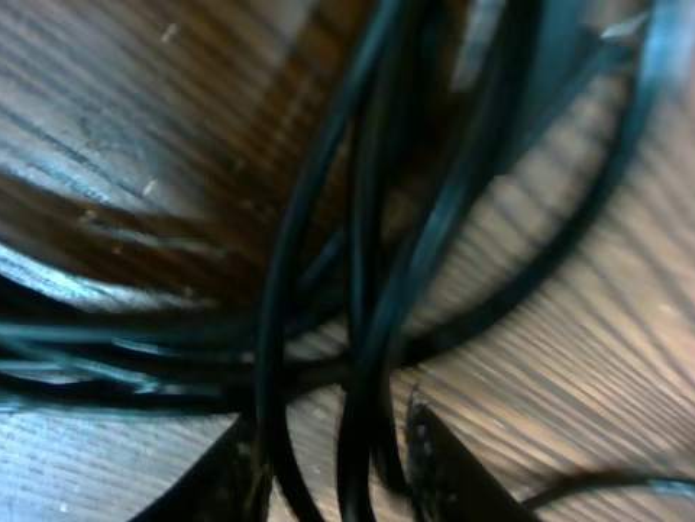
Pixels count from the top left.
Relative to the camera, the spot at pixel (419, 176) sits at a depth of 7.9cm.
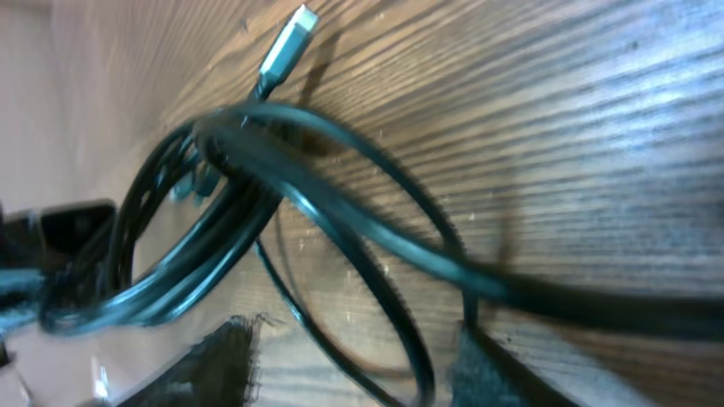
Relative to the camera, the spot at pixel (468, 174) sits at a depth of 11.2cm.
